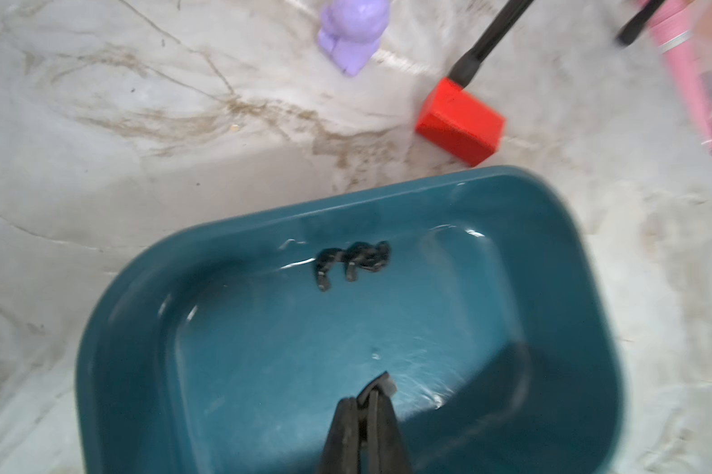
> How long is the red block at its longest point?
1. 3.7 in
2. 2.3 in
2
> Camera-to-purple toy range?
1. 6.8 in
2. 32.5 in
3. 14.8 in
4. 3.1 in
1
> How far is the red block from me, looking through this camera?
1. 23.0 in
2. 13.7 in
3. 8.1 in
4. 38.7 in
3
